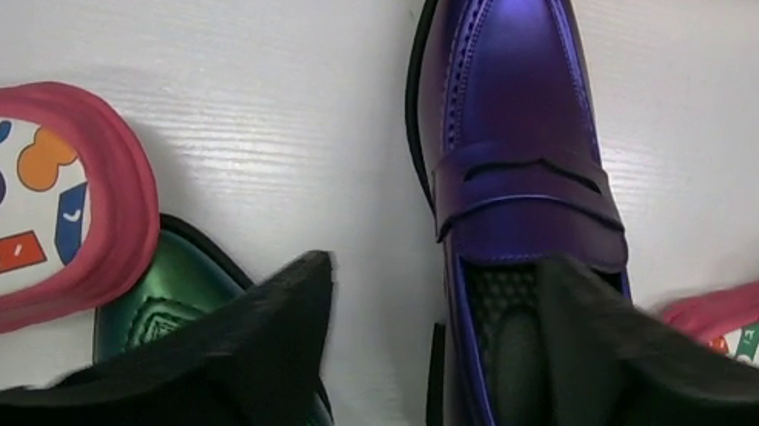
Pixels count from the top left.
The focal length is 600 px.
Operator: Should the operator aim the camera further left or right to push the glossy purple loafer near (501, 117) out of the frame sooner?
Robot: left
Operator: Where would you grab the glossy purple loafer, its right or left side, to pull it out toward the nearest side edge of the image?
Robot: right
